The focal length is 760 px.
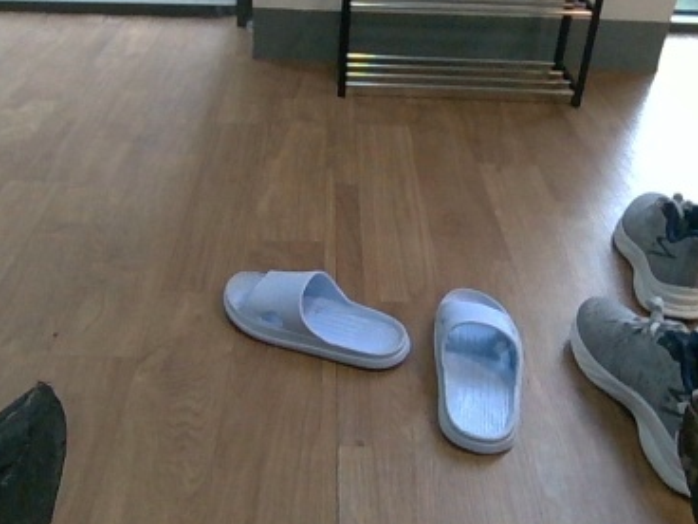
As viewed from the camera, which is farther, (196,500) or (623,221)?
(623,221)

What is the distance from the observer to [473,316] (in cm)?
86.9

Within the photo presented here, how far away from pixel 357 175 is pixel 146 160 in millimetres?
357

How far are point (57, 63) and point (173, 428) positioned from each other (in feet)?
3.899

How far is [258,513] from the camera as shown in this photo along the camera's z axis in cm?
67.6

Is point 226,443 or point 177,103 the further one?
point 177,103

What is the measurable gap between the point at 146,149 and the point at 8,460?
128.2 centimetres

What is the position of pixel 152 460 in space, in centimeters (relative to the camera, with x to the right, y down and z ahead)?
(-18.9, 19.0, 71.9)

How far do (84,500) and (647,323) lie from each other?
1.949ft

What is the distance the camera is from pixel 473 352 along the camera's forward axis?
0.853 m

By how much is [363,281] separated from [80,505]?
0.453 metres

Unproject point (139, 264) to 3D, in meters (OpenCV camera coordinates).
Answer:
(-0.281, 0.004, 0.999)

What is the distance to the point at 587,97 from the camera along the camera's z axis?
157.3 cm

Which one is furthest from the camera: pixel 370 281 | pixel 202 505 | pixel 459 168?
pixel 459 168

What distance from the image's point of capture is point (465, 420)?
2.531 feet

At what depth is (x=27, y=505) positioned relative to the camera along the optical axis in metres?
0.087

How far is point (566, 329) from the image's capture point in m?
0.921

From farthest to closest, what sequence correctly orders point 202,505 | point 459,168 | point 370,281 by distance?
point 459,168 > point 370,281 > point 202,505

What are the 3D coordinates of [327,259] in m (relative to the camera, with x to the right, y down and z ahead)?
(-0.031, -0.004, 1.026)

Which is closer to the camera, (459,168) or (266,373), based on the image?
(266,373)

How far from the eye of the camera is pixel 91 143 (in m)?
1.313

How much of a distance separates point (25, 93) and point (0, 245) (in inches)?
23.49

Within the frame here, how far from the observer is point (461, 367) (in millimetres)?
833
